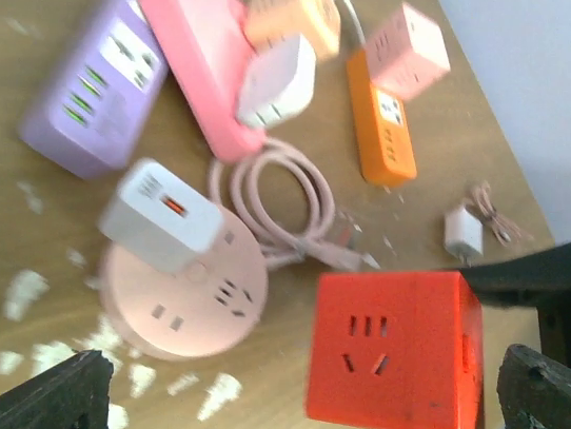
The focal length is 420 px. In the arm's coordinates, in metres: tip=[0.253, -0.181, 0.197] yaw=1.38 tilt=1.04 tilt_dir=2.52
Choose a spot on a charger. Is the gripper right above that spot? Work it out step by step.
Charger: pixel (85, 120)
Going straight down, the gripper lands at: (118, 408)
Offset right in the image ≈ -0.053 m
Offset up in the image ≈ 0.148 m
Image right, in the arm's axes = (cos(yaw), sin(yaw)) = (cos(1.38), sin(1.38)) = (0.190, 0.982)
Image up, in the arm's axes = (-sin(yaw), cos(yaw)) = (-0.982, 0.190)
Move = offset right · image right + offset up · image up = -0.053 · (0.190, 0.982) + 0.148 · (-0.982, 0.190) = (-0.155, -0.024) m
New position = tip + move = (0.253, -0.181) + (-0.155, -0.024) = (0.098, -0.205) m
Length of the move = √((-0.155)² + (-0.024)²) = 0.157 m
Lined up (within 0.02 m)? 0.157 ≥ 0.02, so no
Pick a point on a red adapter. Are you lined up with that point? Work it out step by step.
Red adapter: pixel (397, 366)
Going straight down, the gripper lands at: (118, 408)
Offset right in the image ≈ 0.060 m
Offset up in the image ≈ 0.009 m
Image right, in the arm's axes = (cos(yaw), sin(yaw)) = (cos(1.38), sin(1.38)) = (0.190, 0.982)
Image up, in the arm's axes = (-sin(yaw), cos(yaw)) = (-0.982, 0.190)
Move = offset right · image right + offset up · image up = 0.060 · (0.190, 0.982) + 0.009 · (-0.982, 0.190) = (0.003, 0.061) m
New position = tip + move = (0.253, -0.181) + (0.003, 0.061) = (0.256, -0.120) m
Length of the move = √(0.003² + 0.061²) = 0.061 m
Lined up (within 0.02 m)? 0.061 ≥ 0.02, so no
